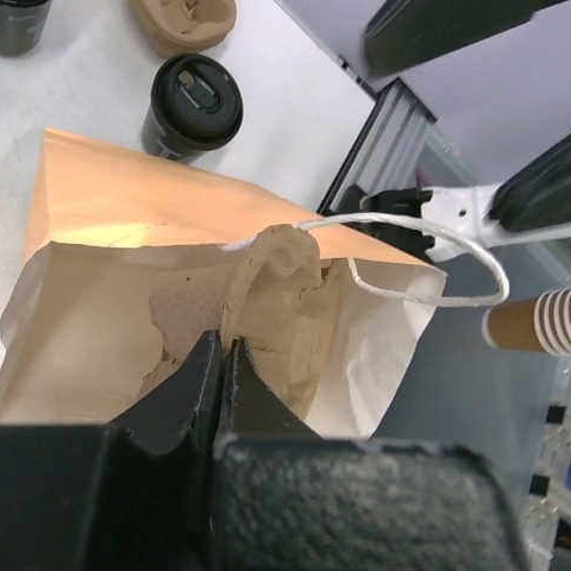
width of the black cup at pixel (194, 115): 0.085 metres
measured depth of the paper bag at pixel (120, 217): 0.204 metres
